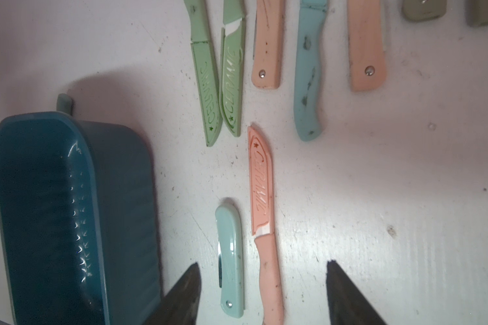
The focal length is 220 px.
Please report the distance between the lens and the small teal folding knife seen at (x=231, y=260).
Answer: approximately 198 millimeters
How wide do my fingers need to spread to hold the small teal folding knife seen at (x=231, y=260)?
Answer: approximately 24 millimeters
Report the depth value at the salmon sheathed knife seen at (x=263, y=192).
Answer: approximately 185 millimeters
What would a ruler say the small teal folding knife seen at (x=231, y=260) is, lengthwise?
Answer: approximately 104 millimeters
